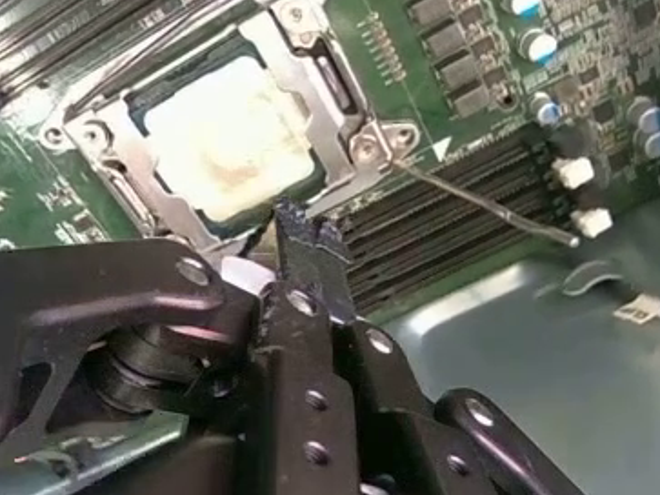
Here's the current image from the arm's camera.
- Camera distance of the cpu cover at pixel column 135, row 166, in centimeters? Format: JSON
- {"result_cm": 21.9}
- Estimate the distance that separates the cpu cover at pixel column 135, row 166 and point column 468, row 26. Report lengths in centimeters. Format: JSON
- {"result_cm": 10.6}
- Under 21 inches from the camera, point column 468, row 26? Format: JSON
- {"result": true}
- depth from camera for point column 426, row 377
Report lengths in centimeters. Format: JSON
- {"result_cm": 24.4}
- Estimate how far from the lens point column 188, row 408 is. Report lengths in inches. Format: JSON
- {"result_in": 4.3}
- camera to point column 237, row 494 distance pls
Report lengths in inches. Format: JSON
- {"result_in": 3.0}
